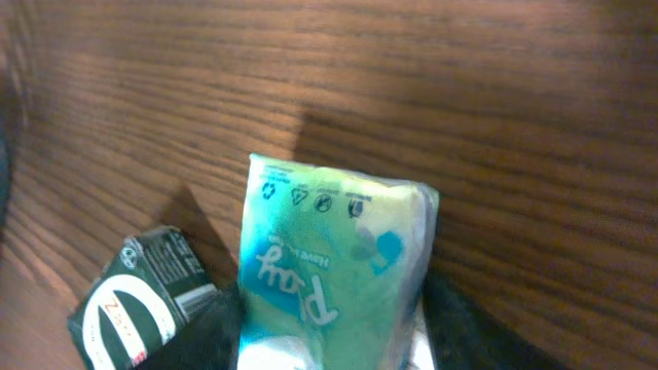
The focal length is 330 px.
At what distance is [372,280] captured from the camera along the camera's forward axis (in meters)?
0.077

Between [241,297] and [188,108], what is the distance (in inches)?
3.53

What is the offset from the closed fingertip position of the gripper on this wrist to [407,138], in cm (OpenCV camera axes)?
(2.5, -4.9, 0.7)

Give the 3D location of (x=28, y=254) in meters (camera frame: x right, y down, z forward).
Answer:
(-0.189, 0.045, 0.210)

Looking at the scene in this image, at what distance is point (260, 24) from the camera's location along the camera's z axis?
126 mm

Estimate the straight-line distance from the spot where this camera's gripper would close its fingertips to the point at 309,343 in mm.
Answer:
14

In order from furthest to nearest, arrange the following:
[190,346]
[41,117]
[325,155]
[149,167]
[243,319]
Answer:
[41,117] → [149,167] → [325,155] → [243,319] → [190,346]

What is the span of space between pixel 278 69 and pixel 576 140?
0.095 meters

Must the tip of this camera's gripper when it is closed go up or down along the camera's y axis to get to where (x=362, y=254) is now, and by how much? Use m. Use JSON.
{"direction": "up", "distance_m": 0.018}

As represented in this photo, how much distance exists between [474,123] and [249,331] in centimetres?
8.5

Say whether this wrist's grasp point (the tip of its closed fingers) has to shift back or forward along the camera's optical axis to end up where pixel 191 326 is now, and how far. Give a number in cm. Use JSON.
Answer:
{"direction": "back", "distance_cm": 2.5}

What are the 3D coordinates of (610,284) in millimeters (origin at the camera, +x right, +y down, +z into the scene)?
(69, 24, 80)

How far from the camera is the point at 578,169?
0.083 meters

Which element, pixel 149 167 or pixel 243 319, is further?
pixel 149 167

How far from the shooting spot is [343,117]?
111 millimetres

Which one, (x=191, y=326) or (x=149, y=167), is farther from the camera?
(x=149, y=167)

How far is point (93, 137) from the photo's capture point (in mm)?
177

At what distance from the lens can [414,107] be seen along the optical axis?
101 mm

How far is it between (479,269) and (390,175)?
37 millimetres

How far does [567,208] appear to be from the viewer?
8.4 centimetres

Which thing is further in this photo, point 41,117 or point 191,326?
point 41,117

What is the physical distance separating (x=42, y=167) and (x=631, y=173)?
27.4cm

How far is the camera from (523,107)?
0.288 ft

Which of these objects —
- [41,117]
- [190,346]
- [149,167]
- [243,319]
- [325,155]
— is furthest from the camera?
[41,117]

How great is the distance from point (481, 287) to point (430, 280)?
1.5 centimetres

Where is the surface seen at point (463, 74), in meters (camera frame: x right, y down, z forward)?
(0.039, -0.031, 0.095)

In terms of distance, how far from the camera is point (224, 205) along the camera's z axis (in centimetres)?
13.5
